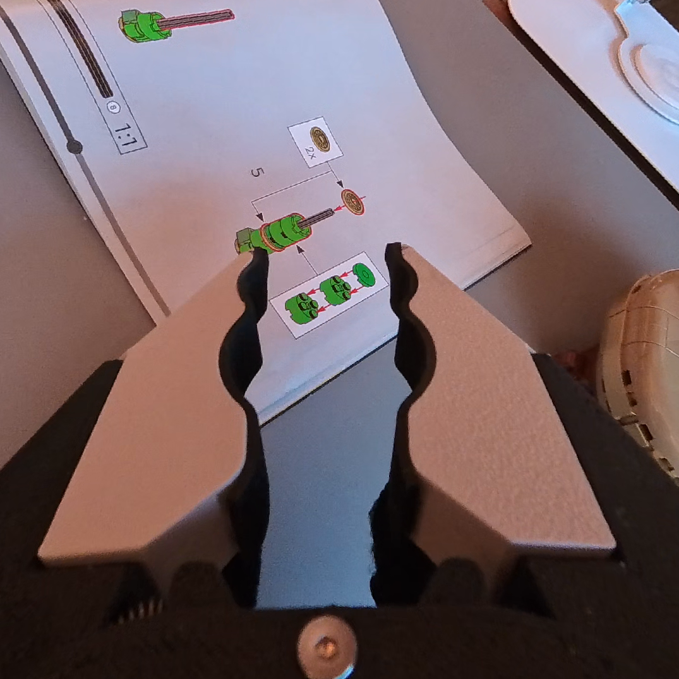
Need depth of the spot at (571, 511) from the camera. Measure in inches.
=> 2.7 in
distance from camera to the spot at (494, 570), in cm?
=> 6.7 cm
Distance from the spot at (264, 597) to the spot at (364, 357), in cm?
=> 8.6 cm
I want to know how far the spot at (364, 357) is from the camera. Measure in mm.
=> 197 mm
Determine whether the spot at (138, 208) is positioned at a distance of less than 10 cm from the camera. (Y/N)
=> N
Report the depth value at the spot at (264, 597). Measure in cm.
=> 15.8 cm
